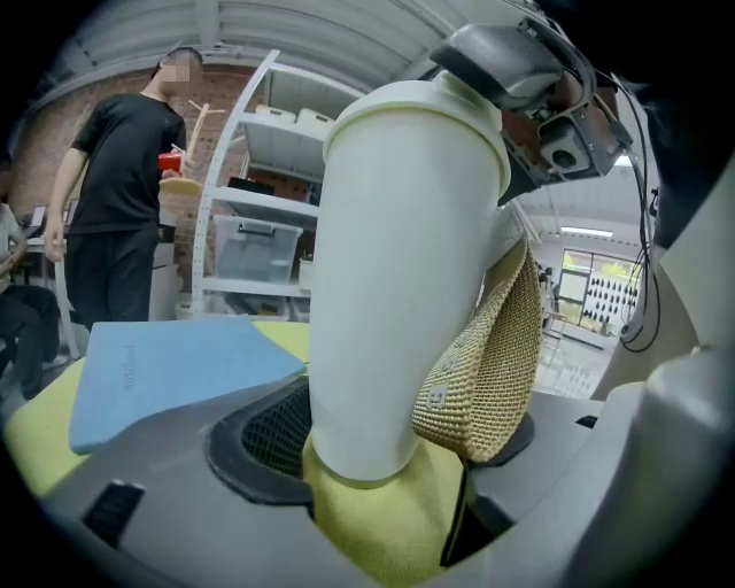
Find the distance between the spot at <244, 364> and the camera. 14.3 cm
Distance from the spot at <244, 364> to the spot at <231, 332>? 7.0 cm
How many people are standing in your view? One person
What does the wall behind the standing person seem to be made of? Brick
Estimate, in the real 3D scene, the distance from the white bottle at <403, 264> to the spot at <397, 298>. 0.9 cm
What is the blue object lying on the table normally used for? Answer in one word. Writing
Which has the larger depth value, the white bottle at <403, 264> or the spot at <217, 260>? the spot at <217, 260>
